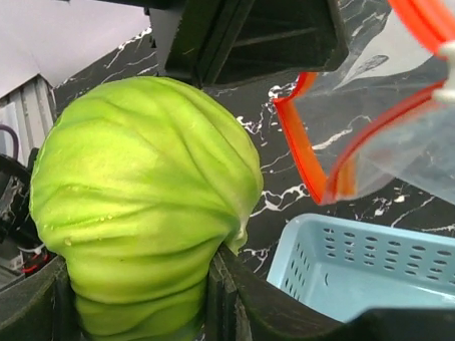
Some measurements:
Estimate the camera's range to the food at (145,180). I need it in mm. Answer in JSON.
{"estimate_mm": 106}

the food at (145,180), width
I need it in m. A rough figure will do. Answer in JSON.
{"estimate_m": 0.06}

